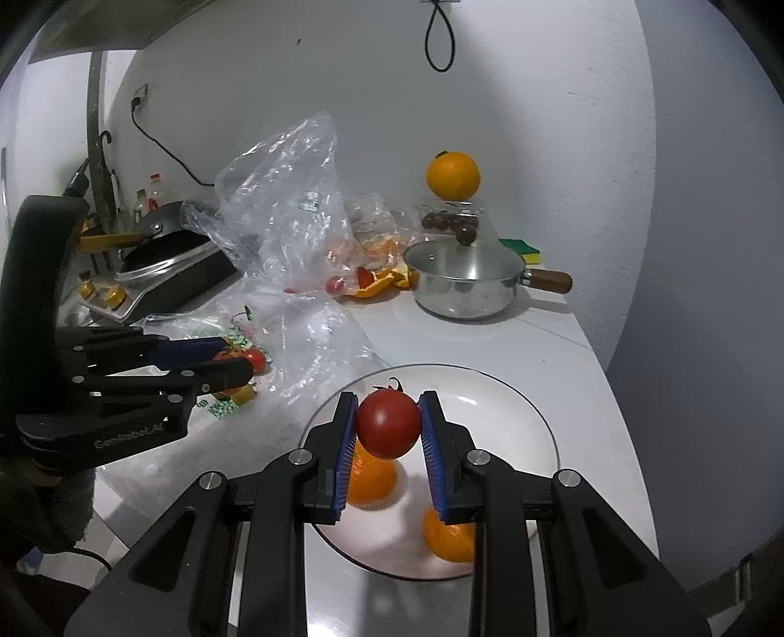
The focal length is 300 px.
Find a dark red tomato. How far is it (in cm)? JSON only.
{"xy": [387, 423], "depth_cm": 10.4}
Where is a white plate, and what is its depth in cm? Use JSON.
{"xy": [382, 540], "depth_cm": 14.8}
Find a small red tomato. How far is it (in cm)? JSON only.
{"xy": [366, 277], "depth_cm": 43.4}
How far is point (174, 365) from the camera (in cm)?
15.4
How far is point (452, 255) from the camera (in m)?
0.41
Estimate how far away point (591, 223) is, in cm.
53.7
